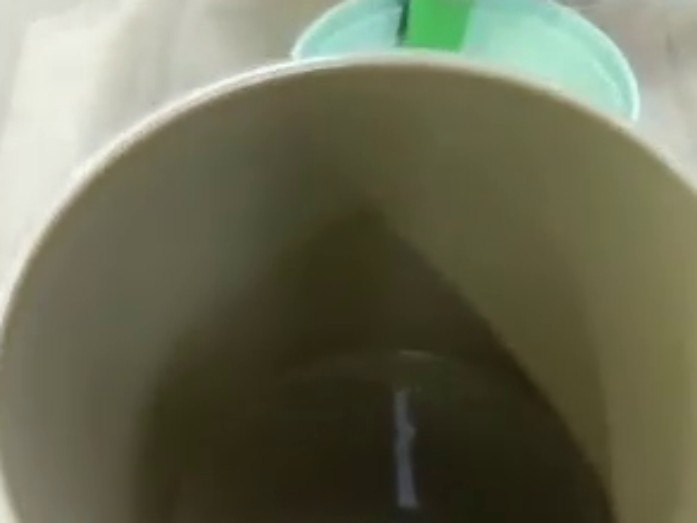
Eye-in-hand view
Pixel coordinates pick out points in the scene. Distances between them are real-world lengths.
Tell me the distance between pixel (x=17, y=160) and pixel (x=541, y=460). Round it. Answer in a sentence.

It comes to 0.25m.

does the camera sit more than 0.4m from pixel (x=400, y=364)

No.

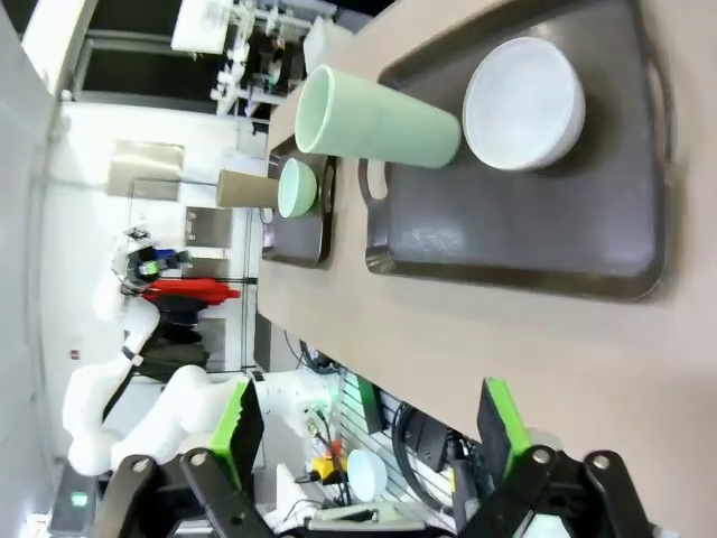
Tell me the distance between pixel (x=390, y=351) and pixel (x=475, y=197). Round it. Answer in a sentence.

It comes to 0.24m.

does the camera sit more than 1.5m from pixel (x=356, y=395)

No.

